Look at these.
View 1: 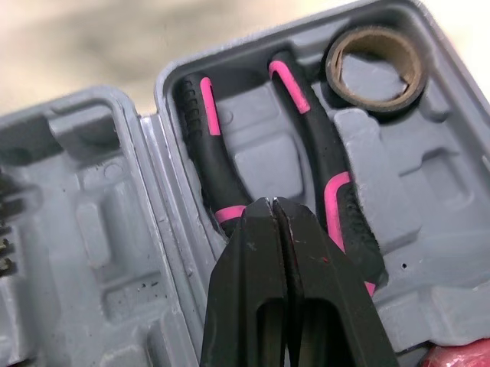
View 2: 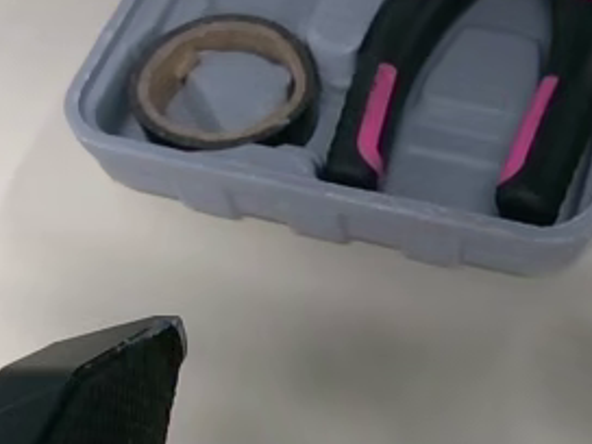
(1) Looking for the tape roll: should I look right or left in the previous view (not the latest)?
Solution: Right.
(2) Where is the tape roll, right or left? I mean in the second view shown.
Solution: Left.
